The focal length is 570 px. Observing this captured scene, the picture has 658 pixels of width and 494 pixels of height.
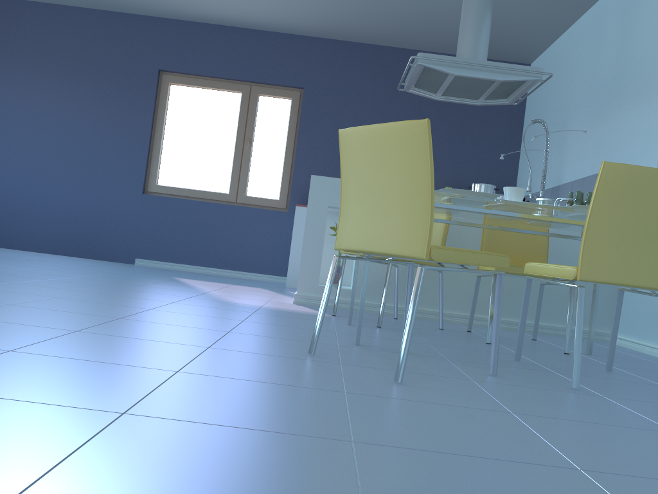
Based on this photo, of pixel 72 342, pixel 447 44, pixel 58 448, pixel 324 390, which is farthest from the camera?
pixel 447 44

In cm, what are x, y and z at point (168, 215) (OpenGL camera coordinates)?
(-161, 31, -570)

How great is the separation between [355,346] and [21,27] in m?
5.49

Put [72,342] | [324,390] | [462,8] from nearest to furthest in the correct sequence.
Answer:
[324,390] < [72,342] < [462,8]

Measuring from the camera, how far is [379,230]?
1.63m

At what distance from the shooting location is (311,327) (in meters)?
2.45

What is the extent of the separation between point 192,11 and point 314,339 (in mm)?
4718

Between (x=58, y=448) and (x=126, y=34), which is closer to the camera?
(x=58, y=448)

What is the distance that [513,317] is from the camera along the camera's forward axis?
351 cm

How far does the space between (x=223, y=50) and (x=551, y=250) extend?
3.85 metres

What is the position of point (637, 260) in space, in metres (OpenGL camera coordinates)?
(0.95, -0.04, -1.76)

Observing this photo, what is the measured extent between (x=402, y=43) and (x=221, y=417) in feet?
17.2

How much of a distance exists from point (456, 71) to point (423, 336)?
1.80 metres

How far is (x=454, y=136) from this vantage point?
574 cm

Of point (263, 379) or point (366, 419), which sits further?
point (263, 379)

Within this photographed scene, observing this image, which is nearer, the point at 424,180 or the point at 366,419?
the point at 366,419

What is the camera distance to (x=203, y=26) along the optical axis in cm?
574

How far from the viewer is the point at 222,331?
79.0 inches

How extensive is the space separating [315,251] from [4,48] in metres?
4.36

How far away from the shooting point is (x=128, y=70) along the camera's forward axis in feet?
18.8

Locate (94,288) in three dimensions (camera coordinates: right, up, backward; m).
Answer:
(-1.21, -0.21, -2.93)

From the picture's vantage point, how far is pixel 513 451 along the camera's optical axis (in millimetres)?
1022

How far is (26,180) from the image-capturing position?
570 centimetres
